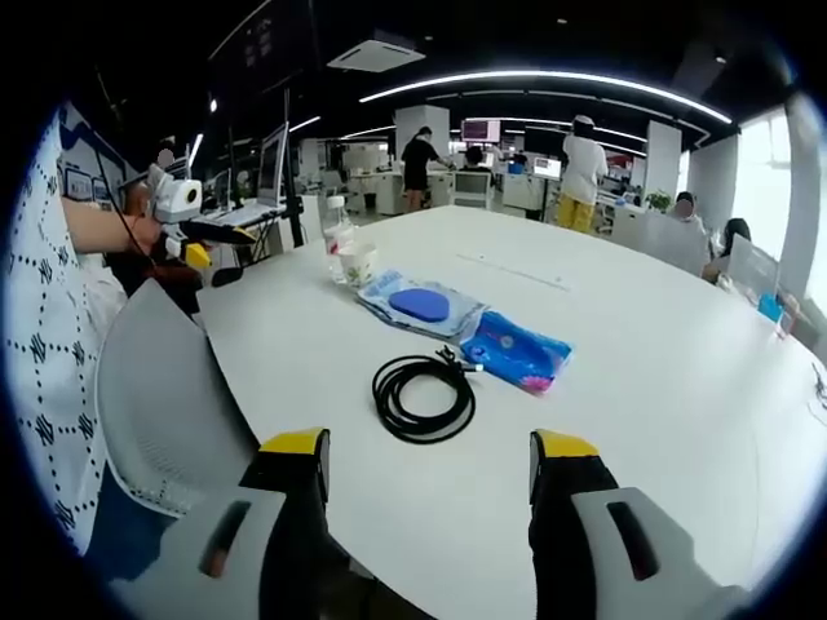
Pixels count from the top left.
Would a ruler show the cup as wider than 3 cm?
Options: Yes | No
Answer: Yes
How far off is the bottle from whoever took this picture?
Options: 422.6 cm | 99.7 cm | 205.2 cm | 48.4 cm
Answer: 48.4 cm
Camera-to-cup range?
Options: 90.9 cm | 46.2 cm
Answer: 46.2 cm
